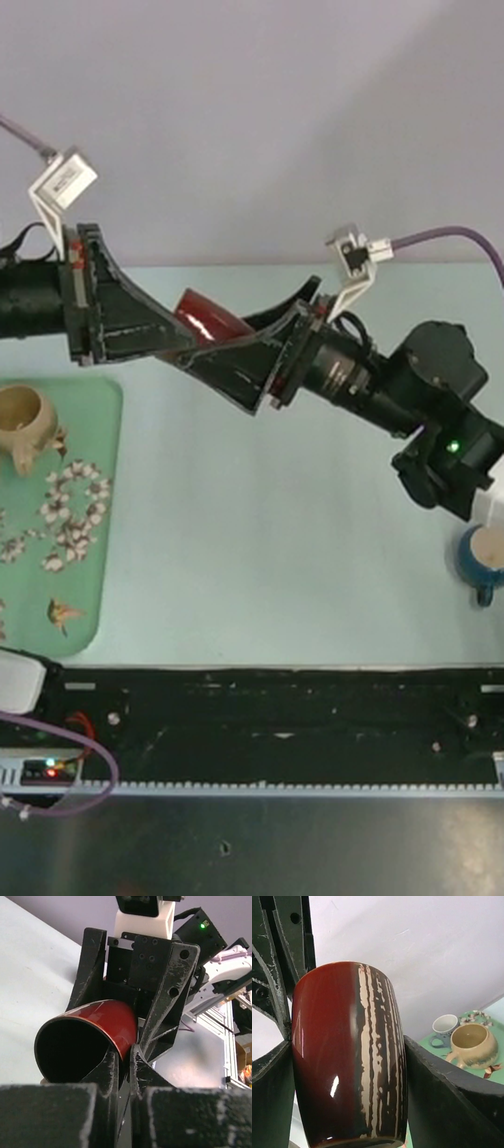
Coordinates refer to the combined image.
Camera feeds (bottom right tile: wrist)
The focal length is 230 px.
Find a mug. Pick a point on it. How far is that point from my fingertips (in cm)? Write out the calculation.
Where the fingertips would meet: at (348, 1040), depth ≈ 14.9 cm
Mug: at (348, 1054), depth ≈ 9.7 cm
Forward = object depth - fingertip depth = 9.7 - 14.9 = -5.2 cm
Right of the fingertips ≈ 0.0 cm
Down from the fingertips ≈ 0.0 cm
Straight-line distance = sqrt(forward^2 + right^2 + down^2) = sqrt((-5.2)^2 + 0.0^2 + 0.0^2) = 5.2 cm
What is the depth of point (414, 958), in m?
0.672
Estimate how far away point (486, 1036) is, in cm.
52.8
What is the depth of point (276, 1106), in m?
0.096
